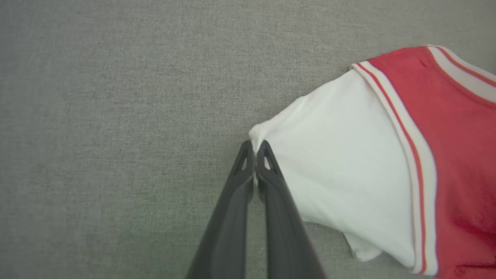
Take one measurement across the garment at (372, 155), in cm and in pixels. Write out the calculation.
Physical size ≈ 15.8 cm
Edges: (372, 58), (372, 256)
Size in pixels = 256 - 58 = 198 px
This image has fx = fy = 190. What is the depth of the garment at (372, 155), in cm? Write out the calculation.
Depth = focal length * physical size / size in pixels = 190 * 15.8 / 198 = 15.2 cm
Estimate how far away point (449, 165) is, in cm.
14.6
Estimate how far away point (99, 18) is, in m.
0.151
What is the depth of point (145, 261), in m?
0.112
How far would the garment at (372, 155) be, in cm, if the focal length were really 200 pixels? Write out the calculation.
Depth = focal length * physical size / size in pixels = 200 * 15.8 / 198 = 16.0 cm
